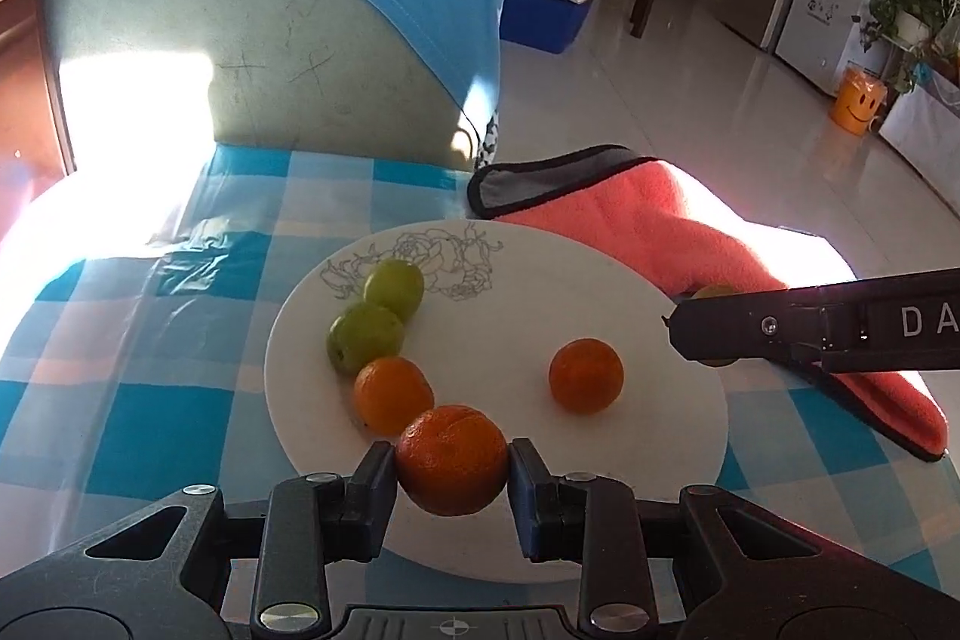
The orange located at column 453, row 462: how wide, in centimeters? 2.7 cm
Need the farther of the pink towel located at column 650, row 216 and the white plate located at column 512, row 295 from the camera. the pink towel
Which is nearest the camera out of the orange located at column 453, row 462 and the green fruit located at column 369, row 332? the orange
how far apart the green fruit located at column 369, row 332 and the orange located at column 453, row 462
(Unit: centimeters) 10.5 cm
